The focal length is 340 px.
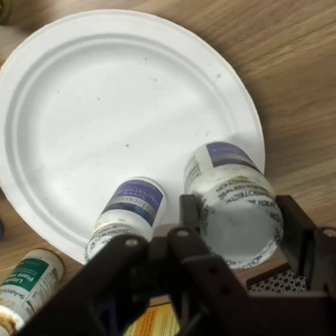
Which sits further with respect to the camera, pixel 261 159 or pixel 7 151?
pixel 7 151

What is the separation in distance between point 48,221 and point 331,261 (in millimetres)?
258

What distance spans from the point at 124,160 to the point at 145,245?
0.579ft

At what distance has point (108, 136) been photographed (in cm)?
28.3

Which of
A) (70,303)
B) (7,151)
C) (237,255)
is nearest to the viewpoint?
(70,303)

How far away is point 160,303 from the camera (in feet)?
1.14

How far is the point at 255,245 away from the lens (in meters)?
0.16

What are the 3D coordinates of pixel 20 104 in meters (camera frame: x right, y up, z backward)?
(-0.113, 0.049, -0.265)

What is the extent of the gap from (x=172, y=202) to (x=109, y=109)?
94 mm

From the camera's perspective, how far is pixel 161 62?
251 millimetres

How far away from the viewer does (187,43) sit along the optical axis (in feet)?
0.76

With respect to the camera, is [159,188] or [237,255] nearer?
[237,255]

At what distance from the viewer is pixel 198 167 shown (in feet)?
0.65

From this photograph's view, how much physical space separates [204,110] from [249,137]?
39mm

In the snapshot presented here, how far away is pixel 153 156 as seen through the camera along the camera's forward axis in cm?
28.4

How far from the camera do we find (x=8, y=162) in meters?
0.28

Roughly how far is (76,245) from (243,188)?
20.3 cm

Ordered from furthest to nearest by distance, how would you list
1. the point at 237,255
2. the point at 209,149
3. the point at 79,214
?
the point at 79,214
the point at 209,149
the point at 237,255

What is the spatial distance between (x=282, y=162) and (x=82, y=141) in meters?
0.16

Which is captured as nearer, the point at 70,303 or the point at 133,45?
the point at 70,303

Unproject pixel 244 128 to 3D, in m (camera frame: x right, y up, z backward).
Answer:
(0.056, 0.029, -0.248)

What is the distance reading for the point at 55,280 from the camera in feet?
1.09

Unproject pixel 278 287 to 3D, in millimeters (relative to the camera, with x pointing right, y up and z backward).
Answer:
(92, -100, -284)
